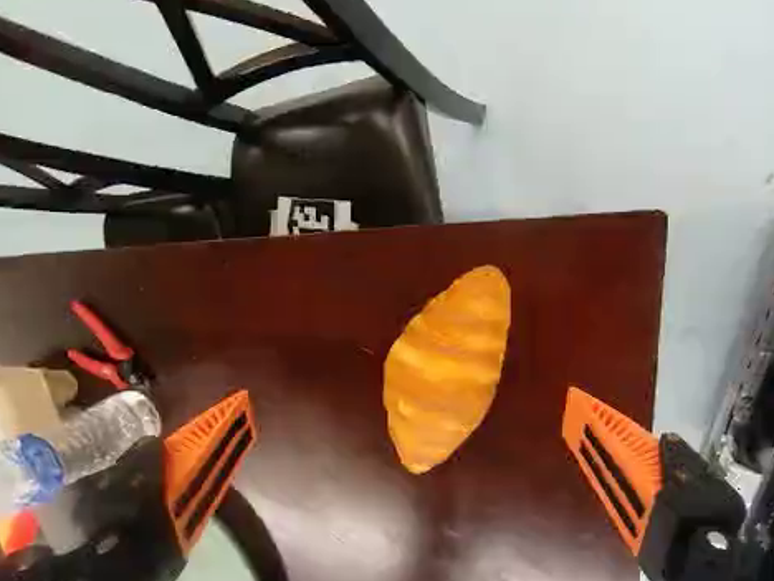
**From the viewpoint of someone standing in front of the camera but facing toward the lens, on which side, right or left, does the ridged golden croissant sit relative to the bottle at (17, 474)?**
Left.

**Turn this picture upside down. Is the ridged golden croissant then on the left or right of the bottle at (17, 474)?**
Left.

**If the robot collected items in top-down order as shown in the photo, which of the ridged golden croissant or the bottle at (17, 474) would be collected later?**
The bottle.

